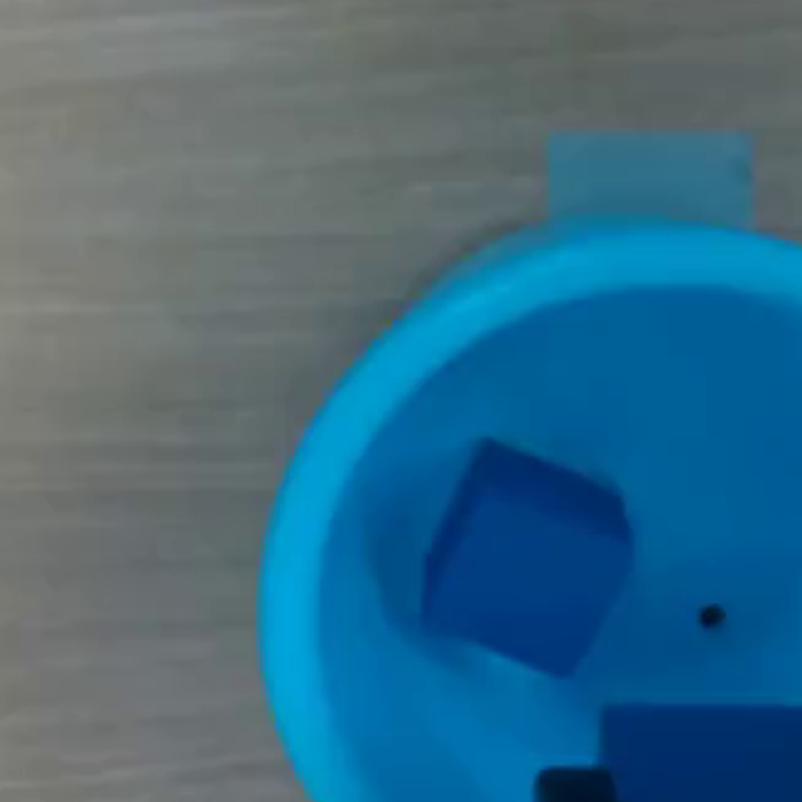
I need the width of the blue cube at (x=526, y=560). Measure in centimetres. 2.9 centimetres
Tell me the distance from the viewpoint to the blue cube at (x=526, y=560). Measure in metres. 0.227 metres
